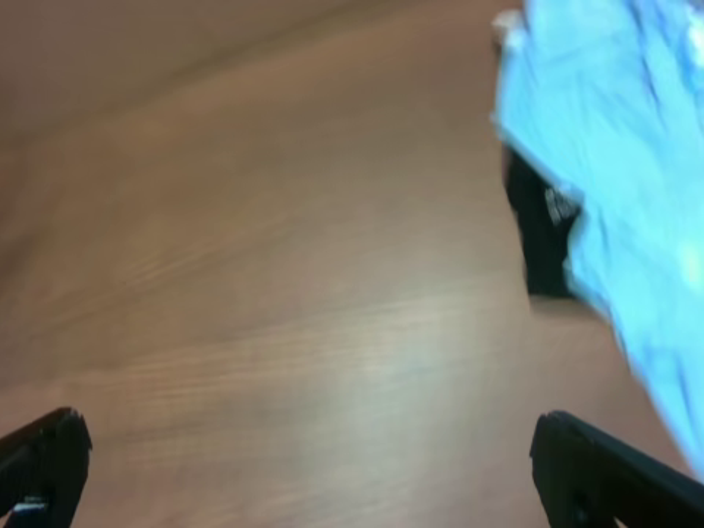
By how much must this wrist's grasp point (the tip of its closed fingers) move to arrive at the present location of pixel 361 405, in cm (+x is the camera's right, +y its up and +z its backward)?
(1.7, -10.1, -36.5)

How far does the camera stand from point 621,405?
418mm

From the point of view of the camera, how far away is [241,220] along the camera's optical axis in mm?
548

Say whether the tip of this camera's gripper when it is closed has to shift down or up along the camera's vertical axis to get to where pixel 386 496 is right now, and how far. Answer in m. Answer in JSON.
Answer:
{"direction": "down", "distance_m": 0.175}

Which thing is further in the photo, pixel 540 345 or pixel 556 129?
pixel 556 129

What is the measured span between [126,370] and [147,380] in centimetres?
3.1

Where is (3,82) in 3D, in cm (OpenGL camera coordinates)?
(-44.4, 23.2, -56.4)

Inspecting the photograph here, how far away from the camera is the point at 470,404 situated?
442mm

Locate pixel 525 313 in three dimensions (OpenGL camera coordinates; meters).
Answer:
(0.159, -0.045, -0.455)

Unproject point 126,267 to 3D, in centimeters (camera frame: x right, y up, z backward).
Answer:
(-27.7, -0.5, -56.2)

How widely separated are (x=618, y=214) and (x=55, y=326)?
0.626 m

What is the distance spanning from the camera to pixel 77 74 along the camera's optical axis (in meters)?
0.583

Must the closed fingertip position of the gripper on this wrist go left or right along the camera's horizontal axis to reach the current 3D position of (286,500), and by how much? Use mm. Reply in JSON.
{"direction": "left", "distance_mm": 54}

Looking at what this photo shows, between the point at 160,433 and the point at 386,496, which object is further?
the point at 160,433

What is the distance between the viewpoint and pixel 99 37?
0.541 m

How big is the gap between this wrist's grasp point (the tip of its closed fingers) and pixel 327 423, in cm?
38.6

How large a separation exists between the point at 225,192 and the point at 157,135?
146 millimetres

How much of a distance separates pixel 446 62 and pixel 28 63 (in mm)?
507

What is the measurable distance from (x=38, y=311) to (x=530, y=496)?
58.4cm

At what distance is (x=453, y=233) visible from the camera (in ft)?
1.614

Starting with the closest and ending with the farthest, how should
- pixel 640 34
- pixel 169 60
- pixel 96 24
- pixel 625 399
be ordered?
1. pixel 625 399
2. pixel 640 34
3. pixel 96 24
4. pixel 169 60

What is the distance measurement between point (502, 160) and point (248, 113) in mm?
310

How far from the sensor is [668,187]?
43.8 cm

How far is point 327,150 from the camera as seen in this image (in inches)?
21.74

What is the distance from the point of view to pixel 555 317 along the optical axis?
0.449 m

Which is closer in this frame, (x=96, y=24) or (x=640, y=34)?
(x=640, y=34)

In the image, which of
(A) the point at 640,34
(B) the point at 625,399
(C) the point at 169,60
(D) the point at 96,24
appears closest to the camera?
(B) the point at 625,399
